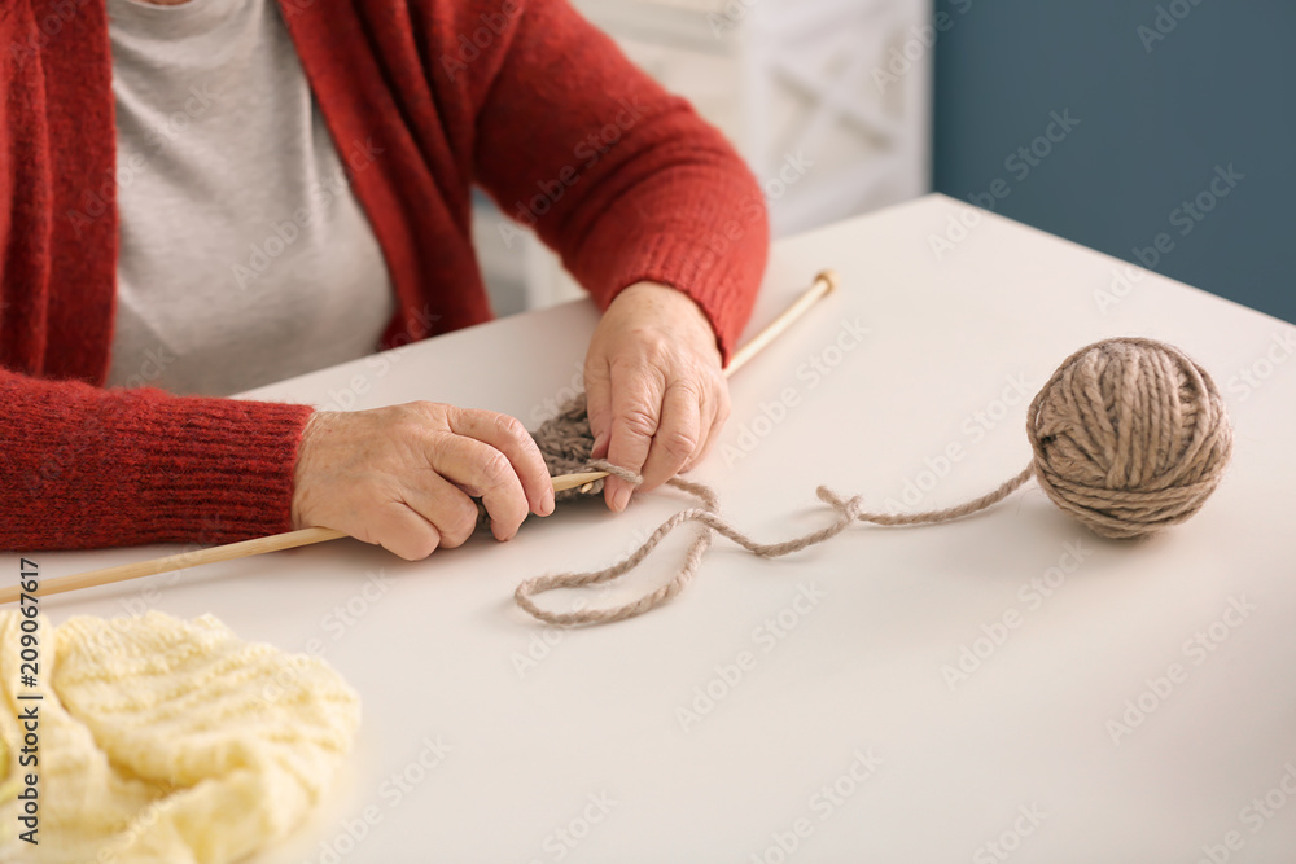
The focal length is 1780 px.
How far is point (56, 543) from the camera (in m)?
0.790
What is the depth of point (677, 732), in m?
0.691
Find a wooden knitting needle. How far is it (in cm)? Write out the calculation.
Position in the image: (738, 358)
Opposite edges: (554, 490), (836, 277)
Size in the image = √((836 − 554)² + (490 − 277)²) = 353 px
Real size ≈ 19.0 cm
Distance from the camera = focal length × real size ÷ size in the image = 1780 × 19.0 ÷ 353 = 95.8 cm
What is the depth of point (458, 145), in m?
1.043
